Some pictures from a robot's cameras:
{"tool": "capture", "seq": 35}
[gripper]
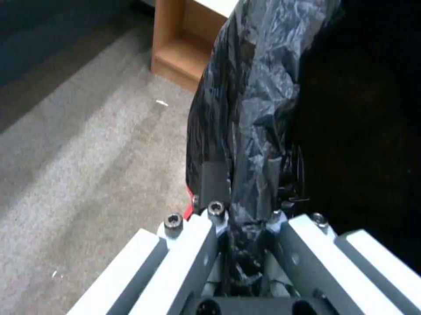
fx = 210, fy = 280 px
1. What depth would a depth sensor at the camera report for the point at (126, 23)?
approx. 109.0cm
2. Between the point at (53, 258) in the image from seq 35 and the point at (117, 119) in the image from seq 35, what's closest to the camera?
the point at (53, 258) in the image from seq 35
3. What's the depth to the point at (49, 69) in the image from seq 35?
approx. 77.5cm
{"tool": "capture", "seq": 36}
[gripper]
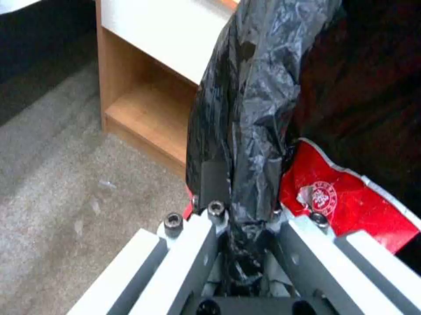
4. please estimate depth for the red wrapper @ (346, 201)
approx. 24.0cm
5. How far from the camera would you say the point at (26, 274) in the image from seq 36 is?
approx. 45.6cm
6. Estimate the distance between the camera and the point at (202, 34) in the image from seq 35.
approx. 110.1cm
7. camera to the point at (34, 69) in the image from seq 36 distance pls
approx. 75.7cm
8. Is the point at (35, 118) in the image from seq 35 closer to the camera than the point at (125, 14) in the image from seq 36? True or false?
false
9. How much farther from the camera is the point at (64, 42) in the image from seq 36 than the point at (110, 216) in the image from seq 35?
32.1cm
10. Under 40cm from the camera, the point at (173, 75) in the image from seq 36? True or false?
false
